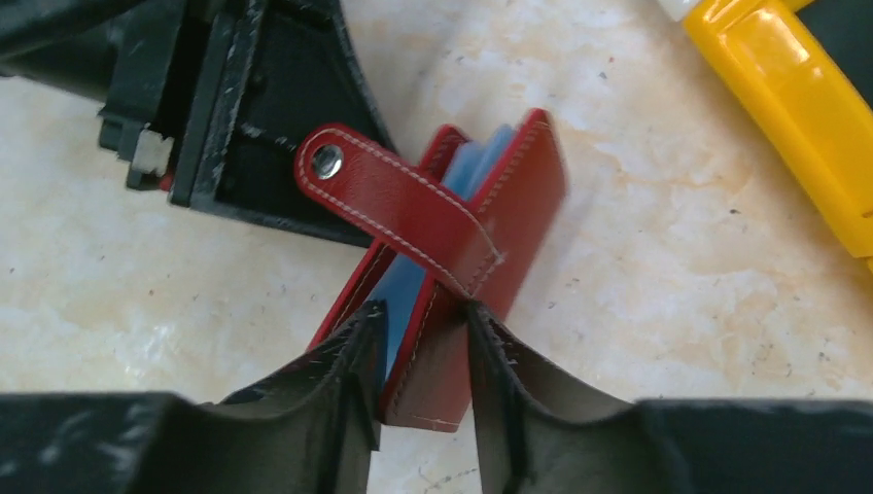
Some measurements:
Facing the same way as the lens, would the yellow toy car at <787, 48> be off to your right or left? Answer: right
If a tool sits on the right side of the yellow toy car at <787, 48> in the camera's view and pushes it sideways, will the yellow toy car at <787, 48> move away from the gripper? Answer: no
